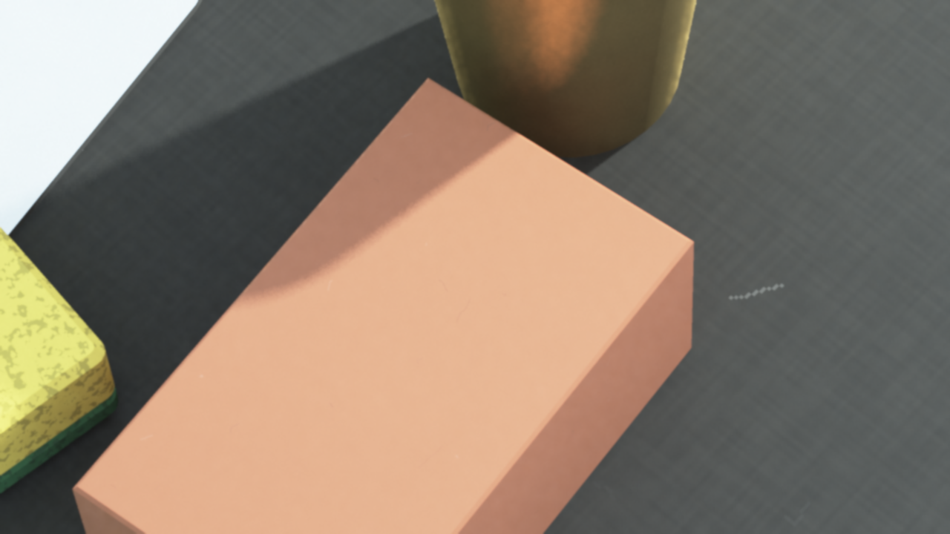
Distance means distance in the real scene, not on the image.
(1) distance from the spot at pixel (552,328) to the spot at pixel (522,116)?
Solution: 7.4 cm
(2) how far away is the spot at pixel (329,521) from the camera in this shot
Solution: 73.4 cm
(3) Depth estimate for the spot at pixel (92,449), please.
Solution: 79.7 cm
